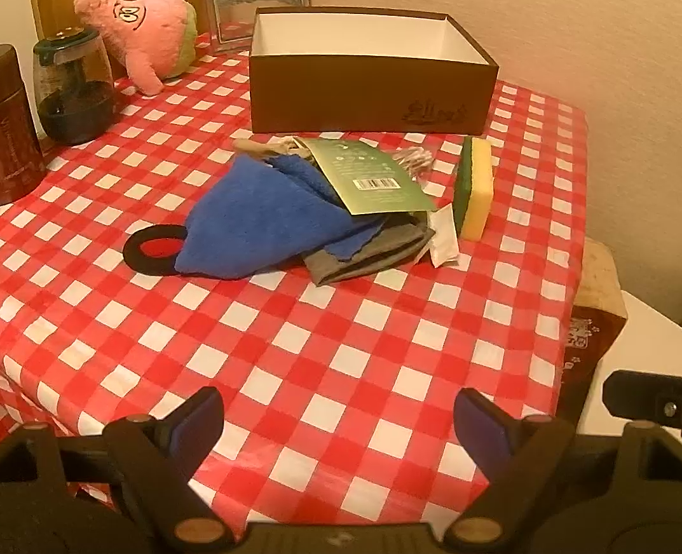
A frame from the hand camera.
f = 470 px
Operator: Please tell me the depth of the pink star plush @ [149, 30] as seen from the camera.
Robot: roughly 65 cm
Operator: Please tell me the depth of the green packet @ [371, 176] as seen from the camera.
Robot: roughly 50 cm
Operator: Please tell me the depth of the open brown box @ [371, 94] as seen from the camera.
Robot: roughly 61 cm
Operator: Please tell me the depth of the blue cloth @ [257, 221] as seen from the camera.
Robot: roughly 43 cm
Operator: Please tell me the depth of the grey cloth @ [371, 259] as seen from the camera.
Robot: roughly 46 cm
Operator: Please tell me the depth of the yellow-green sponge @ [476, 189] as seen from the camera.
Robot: roughly 46 cm
